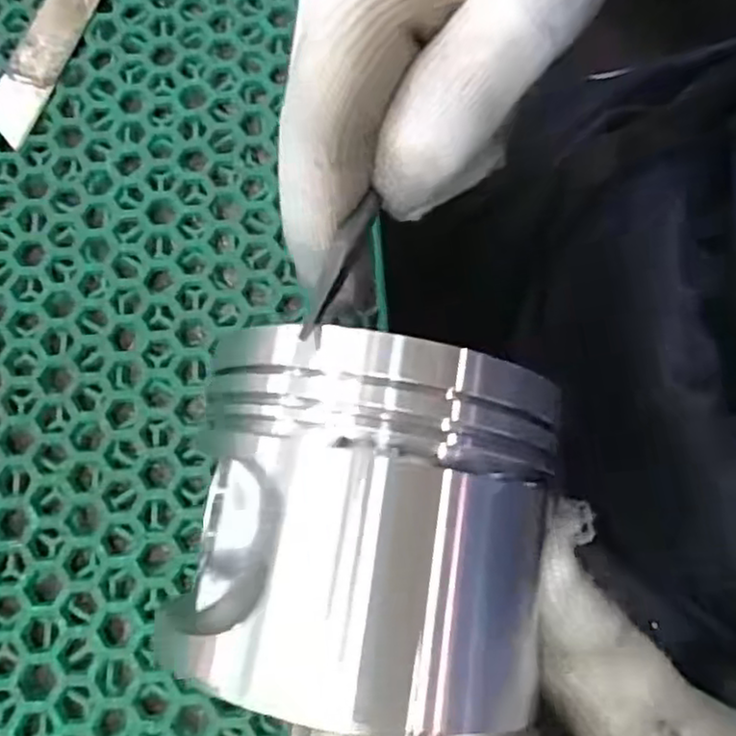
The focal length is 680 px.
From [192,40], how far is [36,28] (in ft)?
0.18

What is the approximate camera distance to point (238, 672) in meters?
0.12

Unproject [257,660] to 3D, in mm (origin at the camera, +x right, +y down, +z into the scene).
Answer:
(-19, 48, 115)

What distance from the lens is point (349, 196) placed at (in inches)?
5.55

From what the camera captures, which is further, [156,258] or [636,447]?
[636,447]

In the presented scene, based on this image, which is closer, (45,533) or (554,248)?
(45,533)

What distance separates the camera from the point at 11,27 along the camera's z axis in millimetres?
227

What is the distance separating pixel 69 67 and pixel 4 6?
0.118ft

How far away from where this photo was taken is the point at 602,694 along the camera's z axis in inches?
5.42

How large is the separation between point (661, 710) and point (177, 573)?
0.12 meters

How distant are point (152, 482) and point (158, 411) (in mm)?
21

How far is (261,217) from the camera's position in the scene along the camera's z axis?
0.705ft

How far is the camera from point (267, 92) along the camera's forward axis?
0.22 m

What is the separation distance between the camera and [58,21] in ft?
0.73

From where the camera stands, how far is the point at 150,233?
212mm

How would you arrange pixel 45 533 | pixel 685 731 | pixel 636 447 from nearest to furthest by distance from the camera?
1. pixel 685 731
2. pixel 45 533
3. pixel 636 447

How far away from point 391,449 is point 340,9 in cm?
9.2

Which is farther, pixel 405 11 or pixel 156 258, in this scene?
pixel 156 258

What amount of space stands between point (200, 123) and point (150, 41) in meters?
0.04

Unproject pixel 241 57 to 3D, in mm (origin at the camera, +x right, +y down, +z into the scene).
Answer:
(-44, -108, 225)

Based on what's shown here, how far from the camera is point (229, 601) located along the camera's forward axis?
121mm

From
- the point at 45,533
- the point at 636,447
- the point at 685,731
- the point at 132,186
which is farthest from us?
the point at 636,447

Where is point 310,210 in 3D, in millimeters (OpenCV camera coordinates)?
(-12, -34, 142)
